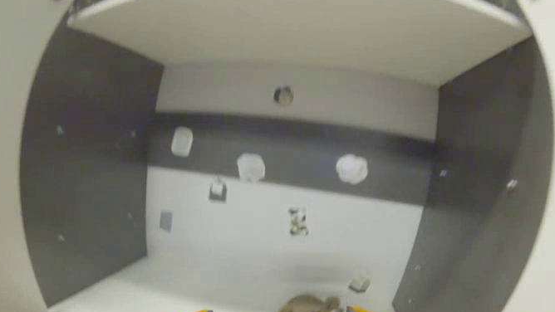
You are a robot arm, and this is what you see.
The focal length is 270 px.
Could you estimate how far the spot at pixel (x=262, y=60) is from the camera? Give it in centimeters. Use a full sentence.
The range from the camera to the spot at pixel (x=262, y=60) is 42.5 cm.
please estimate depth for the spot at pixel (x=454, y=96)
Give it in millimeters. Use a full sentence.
In this image, the depth of the spot at pixel (x=454, y=96) is roughly 321 mm.
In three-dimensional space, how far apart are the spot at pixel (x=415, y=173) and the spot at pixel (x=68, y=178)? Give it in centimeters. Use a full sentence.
A string stretched from the spot at pixel (x=415, y=173) to the spot at pixel (x=68, y=178) would measure 51.4 cm.
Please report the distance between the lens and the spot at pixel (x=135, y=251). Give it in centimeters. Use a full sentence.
The spot at pixel (x=135, y=251) is at a depth of 42.8 cm.
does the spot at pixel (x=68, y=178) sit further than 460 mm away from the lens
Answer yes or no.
no
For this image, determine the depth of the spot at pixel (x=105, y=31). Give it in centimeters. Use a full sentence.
The distance between the lens and the spot at pixel (x=105, y=31) is 27.3 cm.
